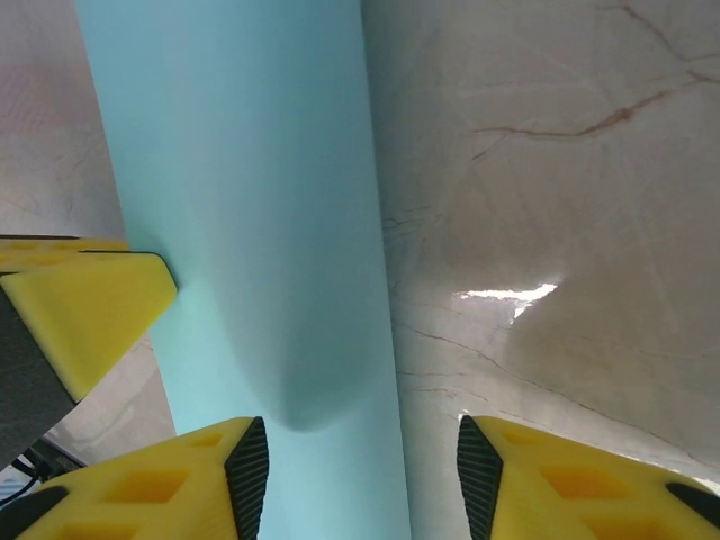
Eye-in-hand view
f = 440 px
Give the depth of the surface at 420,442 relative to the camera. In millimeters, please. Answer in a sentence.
The distance from the camera to the surface at 420,442 comes out to 129 mm.
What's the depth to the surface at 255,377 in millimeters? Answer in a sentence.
As far as I can tell, the surface at 255,377 is 121 mm from the camera.
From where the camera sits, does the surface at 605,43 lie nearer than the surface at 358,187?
Yes.
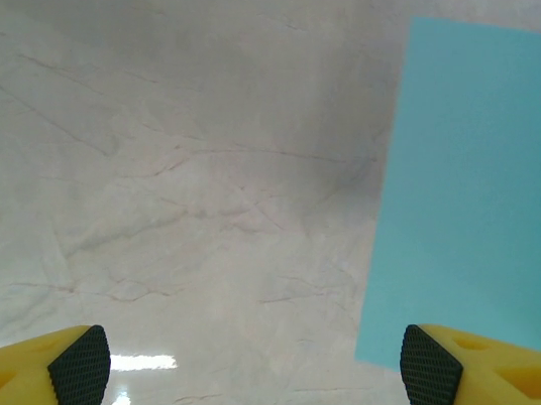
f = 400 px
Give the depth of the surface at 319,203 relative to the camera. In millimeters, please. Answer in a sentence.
The distance from the camera to the surface at 319,203 comes out to 286 mm.
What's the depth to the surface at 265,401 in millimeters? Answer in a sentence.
As far as I can tell, the surface at 265,401 is 277 mm from the camera.
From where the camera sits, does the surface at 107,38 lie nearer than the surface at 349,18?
Yes.
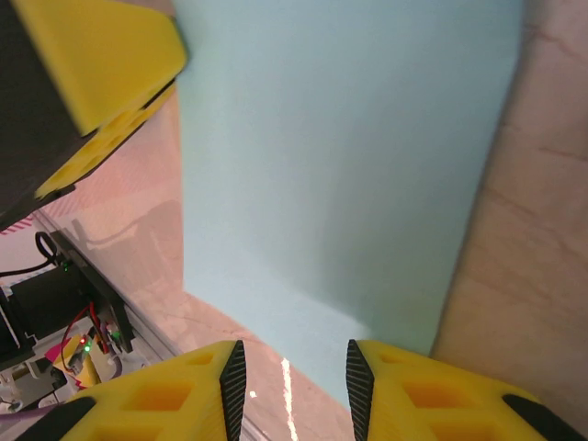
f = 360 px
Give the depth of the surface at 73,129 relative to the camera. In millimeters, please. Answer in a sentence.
The distance from the camera to the surface at 73,129 comes out to 89 mm.
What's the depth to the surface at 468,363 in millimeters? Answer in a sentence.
As far as I can tell, the surface at 468,363 is 80 mm from the camera.
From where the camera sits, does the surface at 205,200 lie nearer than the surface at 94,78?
No.
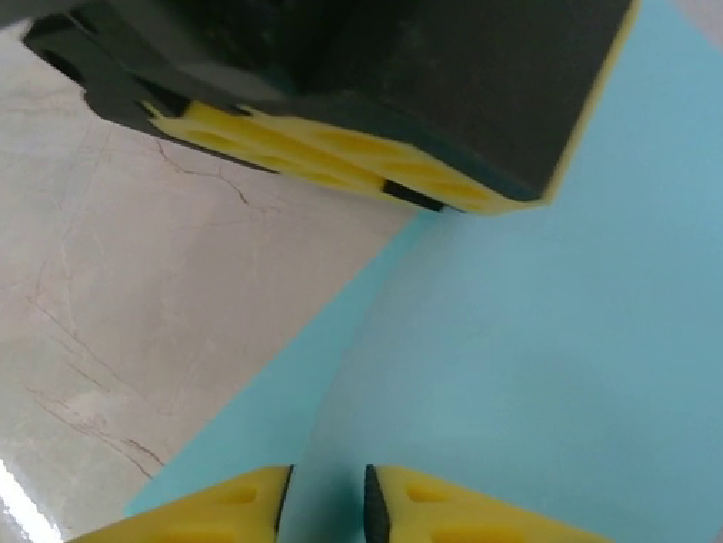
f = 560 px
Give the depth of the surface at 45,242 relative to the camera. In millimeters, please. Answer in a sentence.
The distance from the camera to the surface at 45,242 comes out to 142 mm.
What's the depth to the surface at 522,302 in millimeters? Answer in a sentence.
As far as I can tell, the surface at 522,302 is 141 mm from the camera.
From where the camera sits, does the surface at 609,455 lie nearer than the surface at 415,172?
No.
